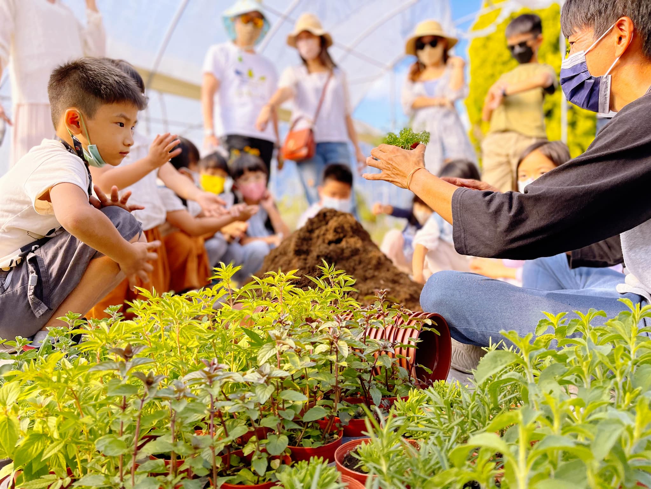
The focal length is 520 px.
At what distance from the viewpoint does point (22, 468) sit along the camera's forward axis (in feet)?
3.34

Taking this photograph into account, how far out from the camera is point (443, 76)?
5145mm

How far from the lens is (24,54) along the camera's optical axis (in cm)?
317

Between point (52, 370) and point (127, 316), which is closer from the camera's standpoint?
point (52, 370)

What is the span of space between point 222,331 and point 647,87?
139cm

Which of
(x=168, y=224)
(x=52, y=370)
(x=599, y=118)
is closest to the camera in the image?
(x=52, y=370)

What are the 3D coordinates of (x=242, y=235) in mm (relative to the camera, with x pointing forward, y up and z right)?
(4770, 80, -763)

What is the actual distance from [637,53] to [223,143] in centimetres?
407

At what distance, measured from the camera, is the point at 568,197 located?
4.39 ft

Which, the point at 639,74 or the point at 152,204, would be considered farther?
the point at 152,204

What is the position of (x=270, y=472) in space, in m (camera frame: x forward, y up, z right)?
(0.99, -0.43, -0.11)

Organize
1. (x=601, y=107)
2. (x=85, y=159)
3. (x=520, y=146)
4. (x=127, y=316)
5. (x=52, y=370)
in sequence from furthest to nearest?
(x=520, y=146) → (x=127, y=316) → (x=85, y=159) → (x=601, y=107) → (x=52, y=370)

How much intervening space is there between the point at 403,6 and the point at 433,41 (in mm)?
4919

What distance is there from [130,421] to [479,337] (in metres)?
1.32

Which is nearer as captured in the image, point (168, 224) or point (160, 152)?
point (160, 152)

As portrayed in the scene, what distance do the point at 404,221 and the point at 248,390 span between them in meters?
7.30

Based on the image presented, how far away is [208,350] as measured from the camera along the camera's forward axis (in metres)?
1.20

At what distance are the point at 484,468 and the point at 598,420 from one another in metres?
0.19

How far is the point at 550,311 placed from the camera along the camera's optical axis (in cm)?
178

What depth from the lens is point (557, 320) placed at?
106 cm

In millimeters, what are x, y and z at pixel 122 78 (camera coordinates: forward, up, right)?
(2021, 643, -786)

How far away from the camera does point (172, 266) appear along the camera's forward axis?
3.54 meters

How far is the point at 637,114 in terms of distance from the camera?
4.43ft
